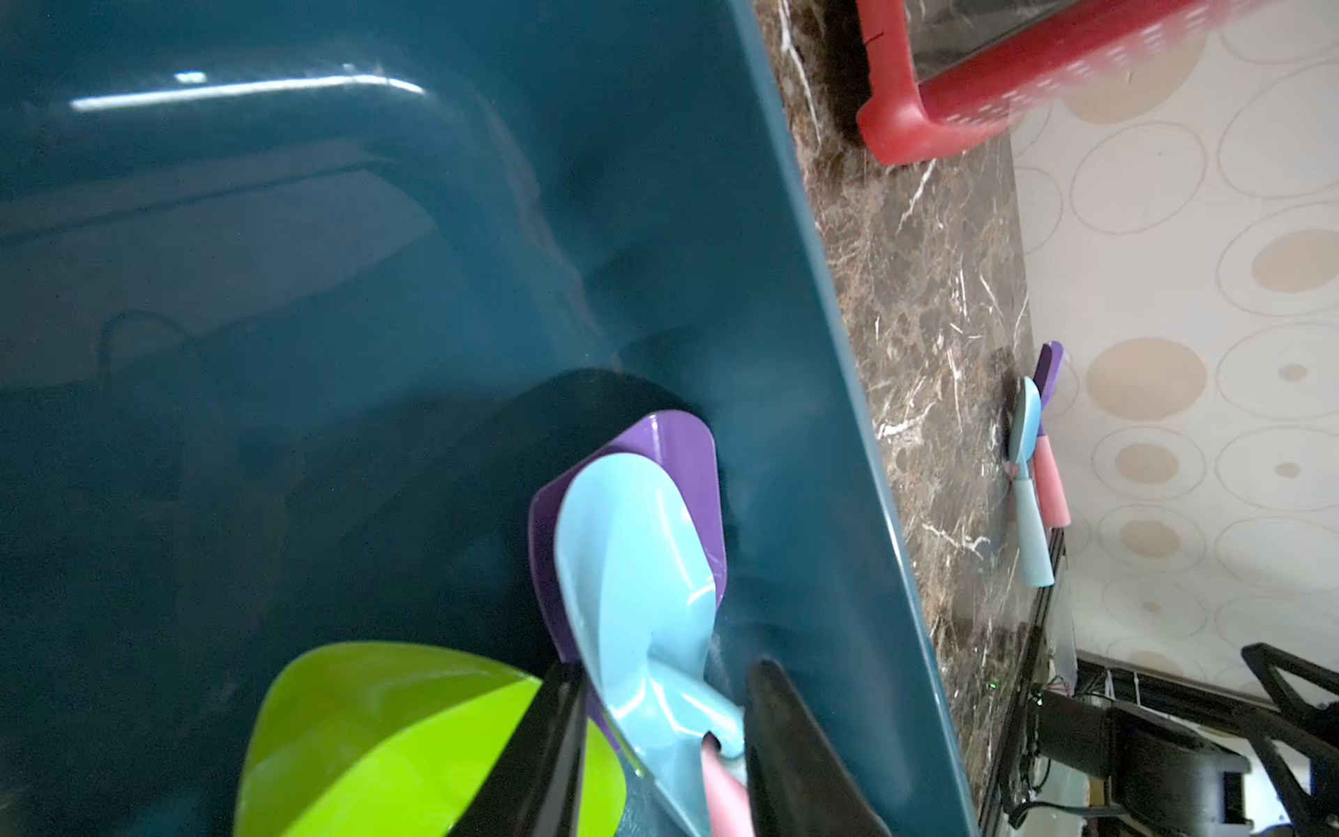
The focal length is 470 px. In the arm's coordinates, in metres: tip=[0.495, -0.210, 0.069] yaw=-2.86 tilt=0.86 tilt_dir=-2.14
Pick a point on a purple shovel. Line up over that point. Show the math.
Purple shovel: pixel (681, 441)
Spot straight below the gripper: (625, 660)
Error right in the picture ≈ 0.027 m
Error up in the picture ≈ 0.046 m
Picture right, in the arm's axes = (cos(yaw), sin(yaw)) = (cos(-2.86), sin(-2.86)) = (-0.961, -0.278)
Picture up, in the arm's axes = (-sin(yaw), cos(yaw)) = (0.278, -0.961)
Move = error right · picture right + error up · picture up = 0.027 · (-0.961, -0.278) + 0.046 · (0.278, -0.961) = (-0.013, -0.052) m
New position = tip + move = (0.495, -0.210) + (-0.013, -0.052) = (0.482, -0.262) m
Distance to move = √((-0.013)² + (-0.052)²) = 0.054 m
Lined up before moving (within 0.02 m)? 0.054 ≥ 0.02, so no
